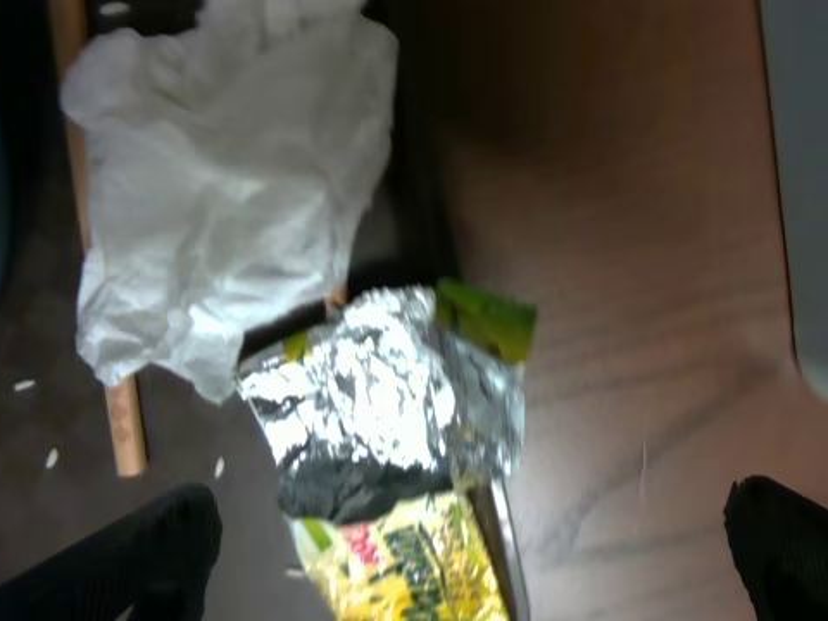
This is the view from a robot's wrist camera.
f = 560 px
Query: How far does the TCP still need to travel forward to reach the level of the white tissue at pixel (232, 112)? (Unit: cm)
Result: The white tissue is 6.7 centimetres ahead.
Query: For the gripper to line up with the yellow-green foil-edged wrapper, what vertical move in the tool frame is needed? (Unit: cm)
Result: Just 8.2 centimetres down.
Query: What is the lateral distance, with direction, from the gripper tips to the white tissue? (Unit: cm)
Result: For the white tissue: 5.6 centimetres to the left.
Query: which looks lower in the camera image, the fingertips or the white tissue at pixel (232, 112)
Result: In the camera image, the fingertips appear lower than the white tissue at pixel (232, 112).
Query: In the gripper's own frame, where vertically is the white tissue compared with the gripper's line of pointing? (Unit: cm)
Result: The white tissue is 5.7 centimetres up.
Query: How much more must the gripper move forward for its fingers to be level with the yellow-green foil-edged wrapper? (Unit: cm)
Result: 5.5 centimetres forward.
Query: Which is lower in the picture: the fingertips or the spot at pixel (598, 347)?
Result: The fingertips are lower in the picture.
